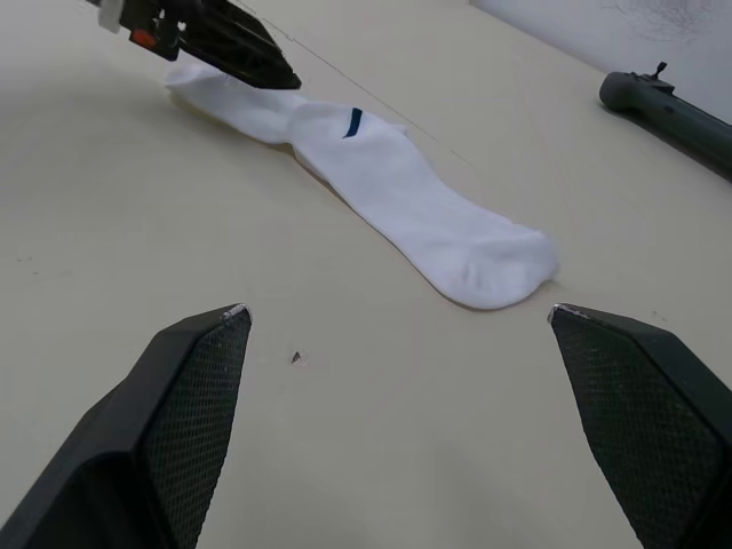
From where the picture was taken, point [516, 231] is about 0.299 meters away.
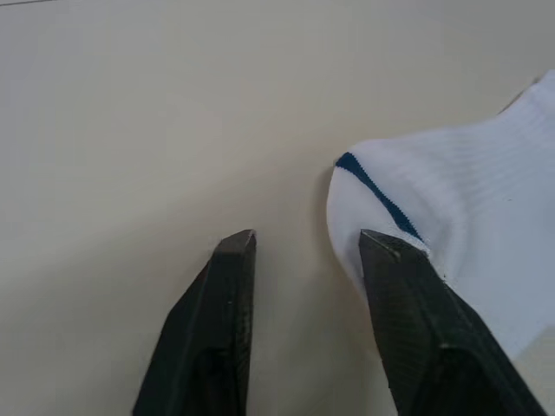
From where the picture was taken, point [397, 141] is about 0.122 meters away.
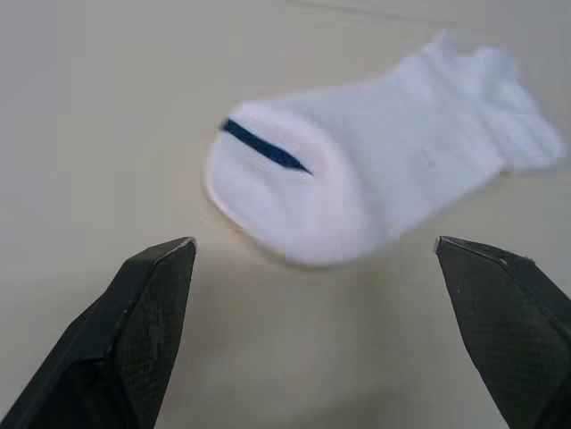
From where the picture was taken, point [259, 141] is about 0.151 meters away.
